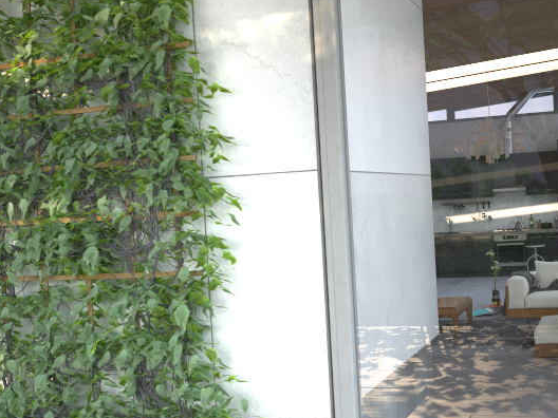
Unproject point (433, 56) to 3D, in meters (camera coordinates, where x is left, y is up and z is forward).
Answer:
(-0.55, 0.54, 3.34)

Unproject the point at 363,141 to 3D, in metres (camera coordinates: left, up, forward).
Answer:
(-0.31, 0.24, 3.43)

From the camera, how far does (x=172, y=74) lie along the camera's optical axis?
11.5 feet

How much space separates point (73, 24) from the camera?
12.0 feet

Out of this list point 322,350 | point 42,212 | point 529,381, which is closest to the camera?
point 529,381

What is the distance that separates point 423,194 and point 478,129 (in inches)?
11.8

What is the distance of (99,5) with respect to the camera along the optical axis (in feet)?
11.8

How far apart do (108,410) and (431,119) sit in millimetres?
1666

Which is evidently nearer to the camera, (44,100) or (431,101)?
(431,101)

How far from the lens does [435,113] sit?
3.34 meters

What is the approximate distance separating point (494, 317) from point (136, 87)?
5.36ft

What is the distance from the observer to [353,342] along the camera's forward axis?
135 inches

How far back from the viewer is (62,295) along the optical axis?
3.70 m

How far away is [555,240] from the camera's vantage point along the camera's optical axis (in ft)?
10.5

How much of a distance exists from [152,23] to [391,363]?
1.55m

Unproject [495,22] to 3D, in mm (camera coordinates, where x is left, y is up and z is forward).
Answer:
(-749, 646, 3266)

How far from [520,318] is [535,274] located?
6.3 inches

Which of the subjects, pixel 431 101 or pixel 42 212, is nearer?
pixel 431 101

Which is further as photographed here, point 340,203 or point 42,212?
point 42,212

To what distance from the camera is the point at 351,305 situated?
11.3 ft

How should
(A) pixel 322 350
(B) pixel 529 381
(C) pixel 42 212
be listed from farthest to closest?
(C) pixel 42 212
(A) pixel 322 350
(B) pixel 529 381

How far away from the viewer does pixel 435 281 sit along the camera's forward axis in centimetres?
336

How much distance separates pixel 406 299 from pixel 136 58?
52.9 inches
